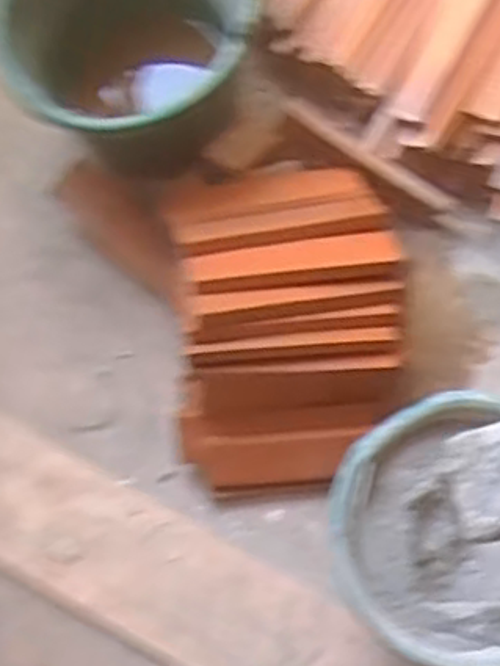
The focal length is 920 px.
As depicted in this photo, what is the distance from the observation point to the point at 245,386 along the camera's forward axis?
1.07 meters

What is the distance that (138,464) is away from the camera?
1.10 metres

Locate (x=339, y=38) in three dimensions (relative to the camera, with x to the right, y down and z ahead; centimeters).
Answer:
(11.0, -36.0, 114.3)

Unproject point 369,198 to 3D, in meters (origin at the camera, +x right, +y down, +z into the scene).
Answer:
(0.139, -0.156, 1.075)

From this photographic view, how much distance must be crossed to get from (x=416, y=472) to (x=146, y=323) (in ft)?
1.32

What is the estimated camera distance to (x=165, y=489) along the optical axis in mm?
1085

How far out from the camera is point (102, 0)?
1.13 m

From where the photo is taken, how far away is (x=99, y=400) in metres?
1.12

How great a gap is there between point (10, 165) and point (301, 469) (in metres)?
0.54

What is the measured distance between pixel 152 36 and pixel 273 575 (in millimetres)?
679

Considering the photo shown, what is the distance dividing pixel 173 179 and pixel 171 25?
196 mm

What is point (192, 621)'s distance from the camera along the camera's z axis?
1.04 m

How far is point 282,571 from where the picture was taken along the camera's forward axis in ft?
3.55

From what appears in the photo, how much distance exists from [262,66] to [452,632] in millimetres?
723

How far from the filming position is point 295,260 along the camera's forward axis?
1.00 m

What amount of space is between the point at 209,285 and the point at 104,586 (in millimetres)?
369

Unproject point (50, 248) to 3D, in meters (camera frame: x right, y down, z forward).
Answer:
(-0.252, -0.106, 1.186)

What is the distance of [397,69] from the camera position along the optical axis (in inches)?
43.74
